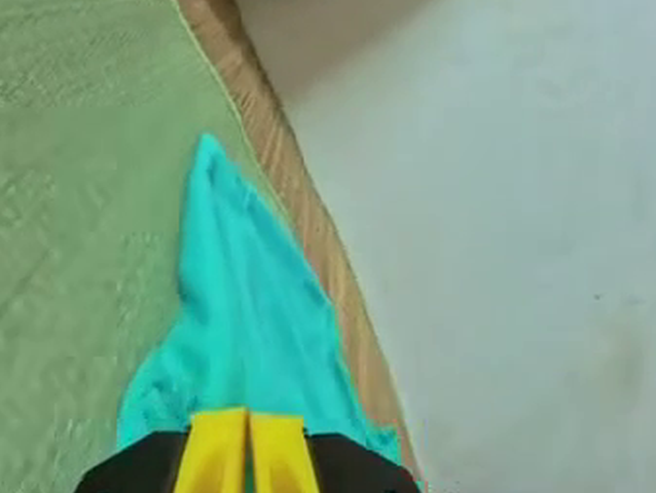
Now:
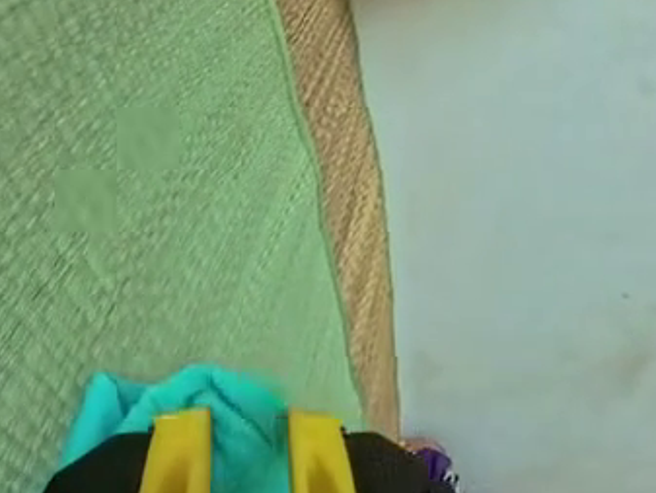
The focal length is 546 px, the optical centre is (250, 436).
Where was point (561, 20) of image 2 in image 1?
[457, 61]
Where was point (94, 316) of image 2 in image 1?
[130, 256]
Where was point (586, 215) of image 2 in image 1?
[537, 230]
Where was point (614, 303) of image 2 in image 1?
[590, 307]
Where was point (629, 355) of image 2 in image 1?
[622, 355]
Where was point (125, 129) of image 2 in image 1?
[130, 134]
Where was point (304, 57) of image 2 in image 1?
[254, 132]
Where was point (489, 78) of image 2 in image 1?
[414, 133]
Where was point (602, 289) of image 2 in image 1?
[575, 297]
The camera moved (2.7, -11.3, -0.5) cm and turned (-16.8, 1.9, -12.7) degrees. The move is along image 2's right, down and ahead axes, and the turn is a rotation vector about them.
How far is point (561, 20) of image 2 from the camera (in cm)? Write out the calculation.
In image 1: (457, 61)
Lens distortion: too large to triangulate
Depth ≈ 48.0 cm
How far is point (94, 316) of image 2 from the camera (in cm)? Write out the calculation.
In image 1: (130, 256)
Lens distortion: too large to triangulate
Depth ≈ 21.2 cm
